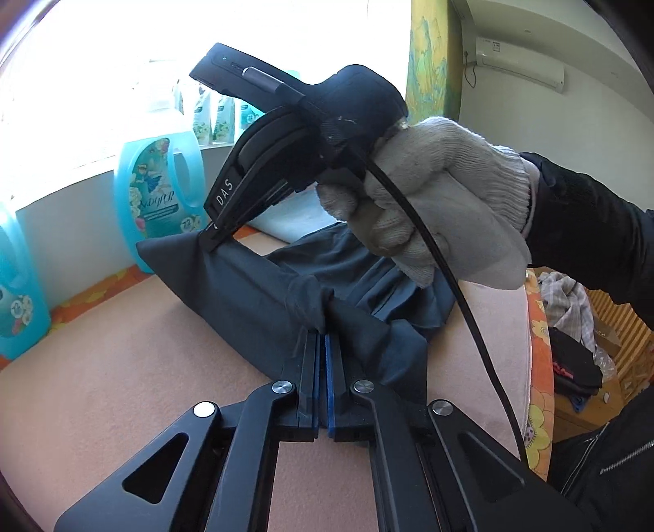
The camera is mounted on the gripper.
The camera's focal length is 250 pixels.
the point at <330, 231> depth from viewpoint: 15.2 inches.
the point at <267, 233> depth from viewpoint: 18.9 inches.
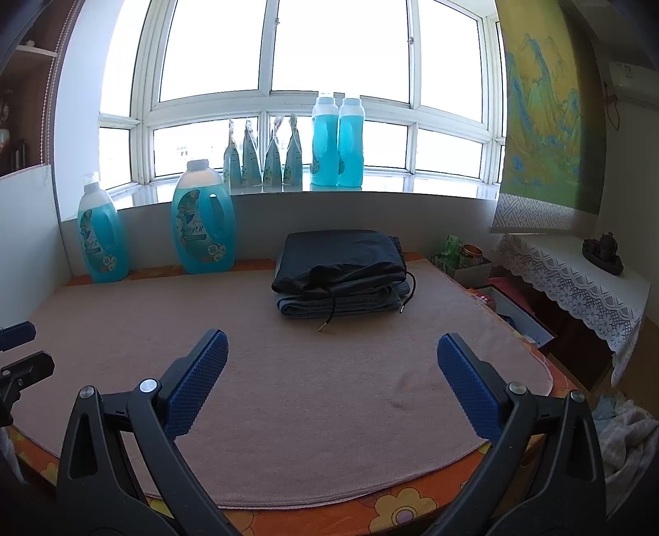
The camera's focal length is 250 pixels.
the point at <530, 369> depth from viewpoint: 11.6 inches.
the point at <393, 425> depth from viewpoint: 9.8 inches.
